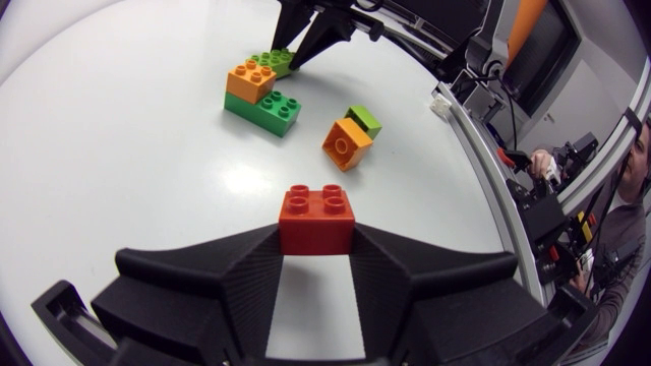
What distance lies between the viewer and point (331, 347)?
10.3 cm

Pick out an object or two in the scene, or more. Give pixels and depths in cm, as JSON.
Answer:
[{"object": "red brick", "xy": [317, 217], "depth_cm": 9.8}]

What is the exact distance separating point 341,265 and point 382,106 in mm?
236

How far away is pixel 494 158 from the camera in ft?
0.887

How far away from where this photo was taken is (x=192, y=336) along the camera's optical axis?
0.028 meters

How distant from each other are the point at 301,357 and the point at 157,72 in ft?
0.937

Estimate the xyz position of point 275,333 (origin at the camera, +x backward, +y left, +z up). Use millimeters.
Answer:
(-100, 21, -91)

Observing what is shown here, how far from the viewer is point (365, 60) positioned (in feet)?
1.367

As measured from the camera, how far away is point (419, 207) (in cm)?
20.0

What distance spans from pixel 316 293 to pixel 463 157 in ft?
1.019

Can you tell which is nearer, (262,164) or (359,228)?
(359,228)

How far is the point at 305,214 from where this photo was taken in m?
0.103

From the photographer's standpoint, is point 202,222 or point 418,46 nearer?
point 202,222

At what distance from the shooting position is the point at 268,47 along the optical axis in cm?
31.1

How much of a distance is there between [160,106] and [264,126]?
0.102m

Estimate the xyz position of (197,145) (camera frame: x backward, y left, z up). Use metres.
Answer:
(-0.160, 0.089, 0.015)

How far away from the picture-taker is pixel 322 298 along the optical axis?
4.82 inches

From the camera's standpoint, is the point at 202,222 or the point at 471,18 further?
the point at 471,18
